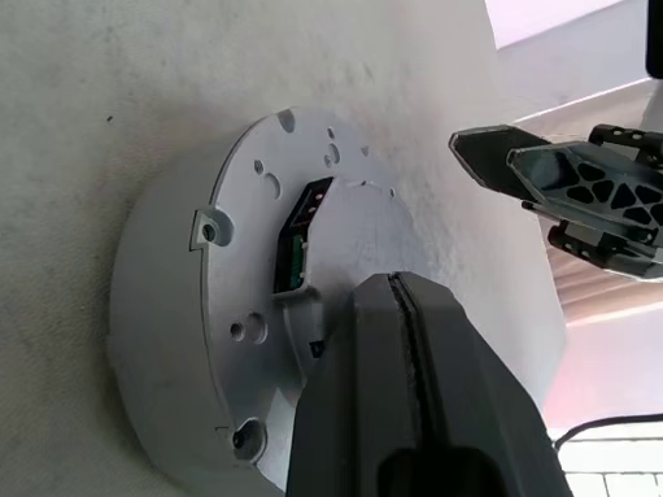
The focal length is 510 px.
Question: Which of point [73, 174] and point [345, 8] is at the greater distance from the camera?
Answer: point [345, 8]

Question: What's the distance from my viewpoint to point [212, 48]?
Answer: 0.160 m

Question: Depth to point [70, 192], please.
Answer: 0.109 m

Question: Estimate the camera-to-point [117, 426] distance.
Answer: 0.108 m

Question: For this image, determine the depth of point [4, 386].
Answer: 0.091 m

